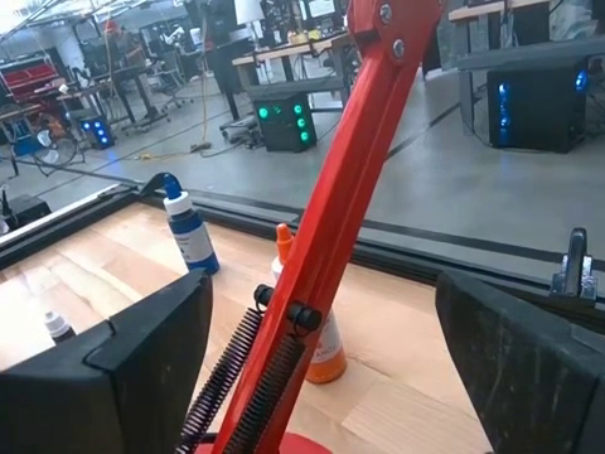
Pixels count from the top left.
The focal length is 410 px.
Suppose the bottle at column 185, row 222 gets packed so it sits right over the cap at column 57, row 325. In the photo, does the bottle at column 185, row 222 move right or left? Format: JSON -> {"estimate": "left"}
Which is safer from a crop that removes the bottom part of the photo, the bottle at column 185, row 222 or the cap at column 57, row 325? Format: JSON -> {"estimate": "the bottle"}
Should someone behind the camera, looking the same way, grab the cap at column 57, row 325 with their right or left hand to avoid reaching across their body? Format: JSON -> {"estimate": "left"}
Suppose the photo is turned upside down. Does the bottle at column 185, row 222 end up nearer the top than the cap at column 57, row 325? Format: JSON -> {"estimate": "no"}
